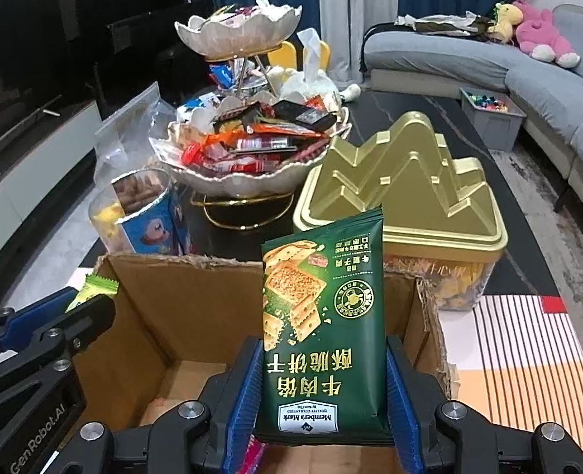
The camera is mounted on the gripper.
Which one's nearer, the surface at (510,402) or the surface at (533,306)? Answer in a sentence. Between the surface at (533,306) and the surface at (510,402), the nearer to the camera turns out to be the surface at (510,402).
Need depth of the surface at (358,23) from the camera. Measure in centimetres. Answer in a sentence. From the viewpoint of this photo, the surface at (358,23) is 200.0 centimeters away.
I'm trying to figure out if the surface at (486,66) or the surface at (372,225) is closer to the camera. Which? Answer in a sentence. Between the surface at (486,66) and the surface at (372,225), the one that comes first in depth is the surface at (372,225).
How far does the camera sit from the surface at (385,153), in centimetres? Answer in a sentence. The distance from the camera to the surface at (385,153) is 28.2 centimeters.
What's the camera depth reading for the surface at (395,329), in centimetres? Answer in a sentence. The range from the camera to the surface at (395,329) is 22.8 centimeters.
